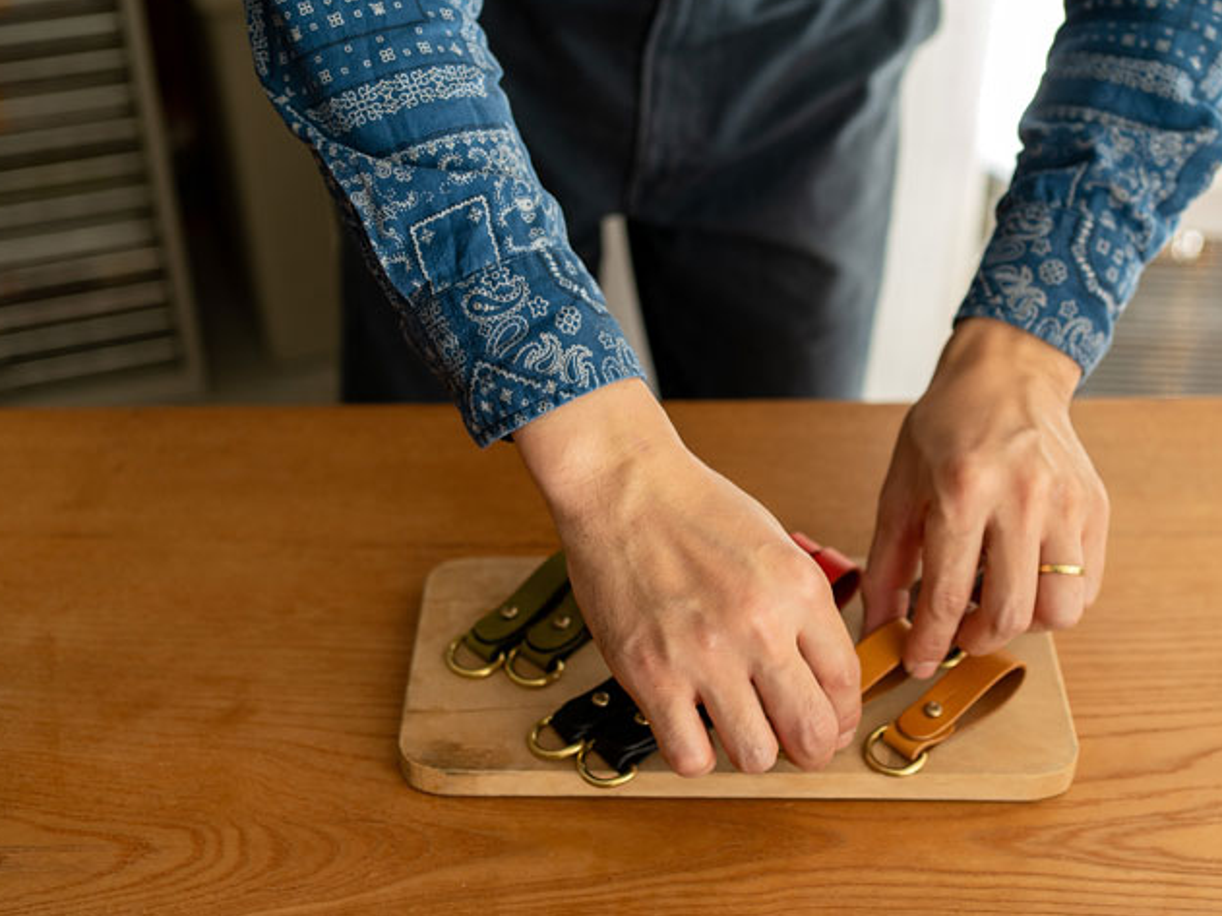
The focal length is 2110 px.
The range from the camera to the light wooden board near (x=506, y=713) is 94 cm.
The estimate for the length of the light wooden board near (x=506, y=713) is 30 cm.
